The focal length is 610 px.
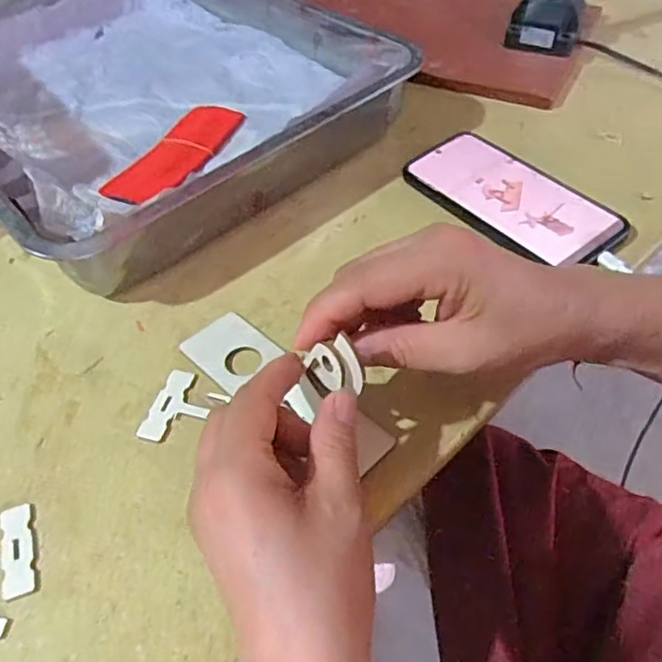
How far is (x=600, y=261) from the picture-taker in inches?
16.36

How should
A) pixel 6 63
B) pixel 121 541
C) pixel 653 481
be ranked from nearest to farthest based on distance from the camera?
pixel 121 541 < pixel 6 63 < pixel 653 481

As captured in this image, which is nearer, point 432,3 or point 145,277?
point 145,277

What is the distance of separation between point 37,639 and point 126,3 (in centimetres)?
66.1

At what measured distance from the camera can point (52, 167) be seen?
51.0 centimetres

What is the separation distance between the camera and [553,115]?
0.547 meters

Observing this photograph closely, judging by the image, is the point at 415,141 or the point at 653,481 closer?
the point at 415,141

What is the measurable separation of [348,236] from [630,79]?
337 millimetres

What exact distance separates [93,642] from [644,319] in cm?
29.9

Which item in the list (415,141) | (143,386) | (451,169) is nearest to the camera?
(143,386)

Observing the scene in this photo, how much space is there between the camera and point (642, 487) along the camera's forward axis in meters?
1.092

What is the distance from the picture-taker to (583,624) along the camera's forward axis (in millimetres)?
413

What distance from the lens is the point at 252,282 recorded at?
0.432 meters

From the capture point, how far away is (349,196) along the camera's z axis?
499mm

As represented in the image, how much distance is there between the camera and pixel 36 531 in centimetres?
32.0

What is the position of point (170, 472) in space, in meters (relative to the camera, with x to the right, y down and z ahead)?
(-0.089, 0.078, 0.338)

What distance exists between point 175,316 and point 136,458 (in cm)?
10.7

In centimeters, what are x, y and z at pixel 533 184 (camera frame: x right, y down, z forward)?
(15.3, -11.1, 46.6)

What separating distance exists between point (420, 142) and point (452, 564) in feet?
1.177

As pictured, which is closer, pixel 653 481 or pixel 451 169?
pixel 451 169

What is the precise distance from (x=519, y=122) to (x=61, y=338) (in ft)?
1.377

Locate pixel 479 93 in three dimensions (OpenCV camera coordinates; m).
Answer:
(0.138, -0.221, 0.575)

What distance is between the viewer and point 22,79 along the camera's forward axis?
62.4cm
